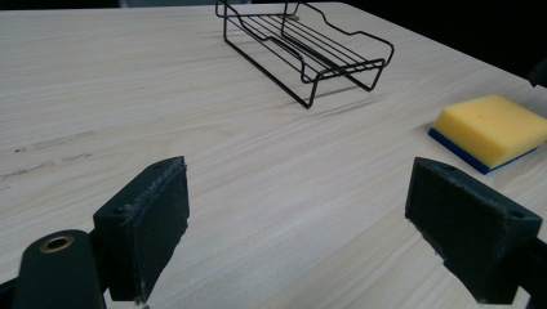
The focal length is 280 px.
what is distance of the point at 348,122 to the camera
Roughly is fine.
0.30 m.
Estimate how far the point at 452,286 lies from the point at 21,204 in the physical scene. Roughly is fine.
0.28 m.
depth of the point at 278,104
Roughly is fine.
0.30 m.
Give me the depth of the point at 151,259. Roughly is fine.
0.07 m.
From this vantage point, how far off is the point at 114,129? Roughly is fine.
0.24 m.
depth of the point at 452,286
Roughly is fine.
0.18 m.
